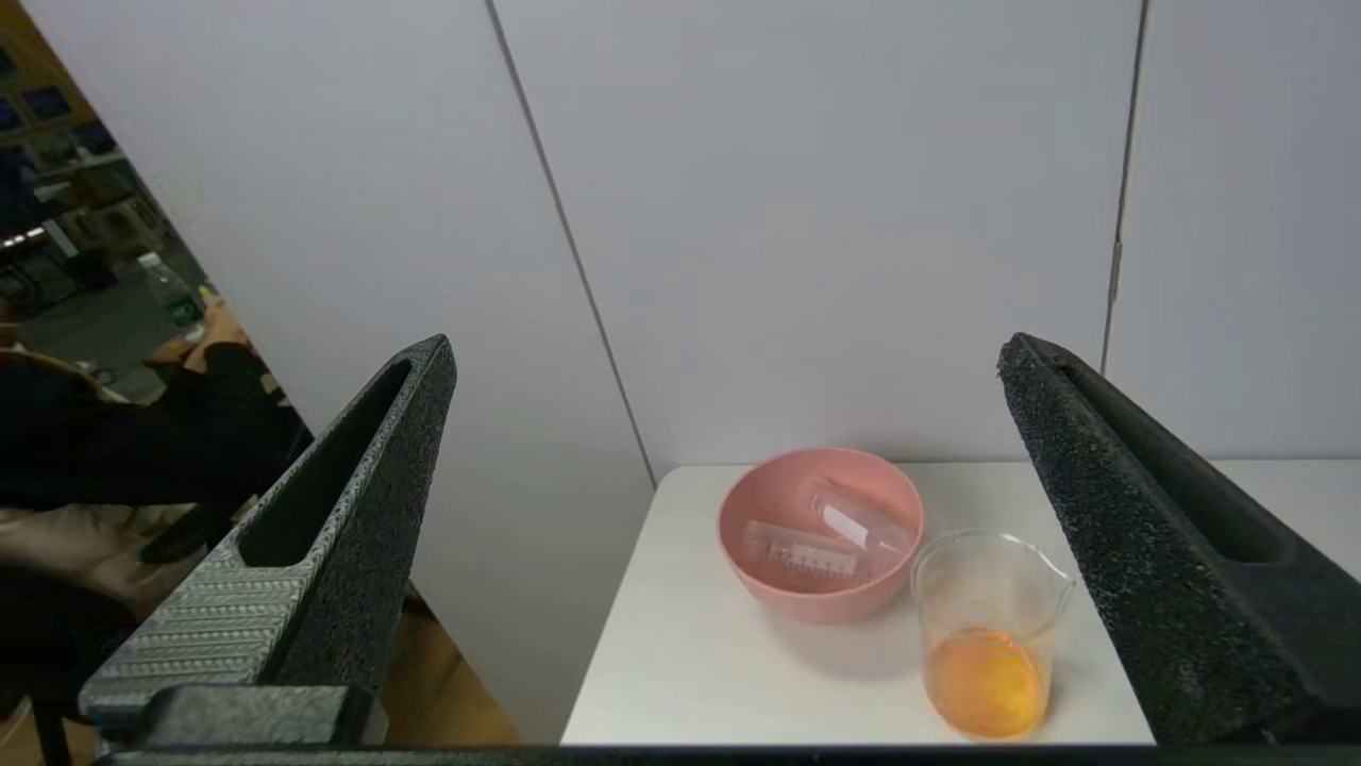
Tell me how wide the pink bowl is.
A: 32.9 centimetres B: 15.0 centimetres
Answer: B
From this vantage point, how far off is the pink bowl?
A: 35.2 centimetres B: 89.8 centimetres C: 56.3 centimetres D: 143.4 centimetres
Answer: C
